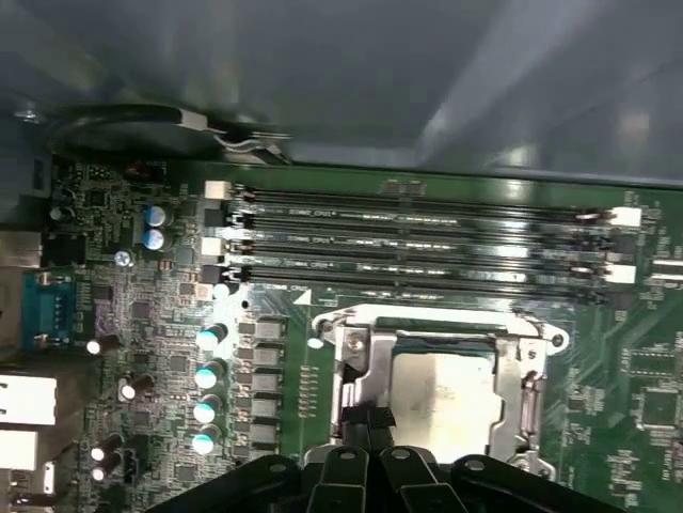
Measured from the camera, the spot at pixel x=239, y=304 is 6.8 inches away.
Going straight from the spot at pixel x=43, y=39 to the spot at pixel x=12, y=270 covers 4.3 inches.
Of the spot at pixel x=347, y=467 and the spot at pixel x=41, y=139, the one in front from the camera's view is the spot at pixel x=347, y=467.
The camera depth at the spot at pixel x=605, y=180 is 6.4 inches.
Looking at the spot at pixel x=12, y=270 and the spot at pixel x=43, y=39, the one further back is the spot at pixel x=12, y=270.
The spot at pixel x=565, y=206 is at a depth of 6.5 inches.
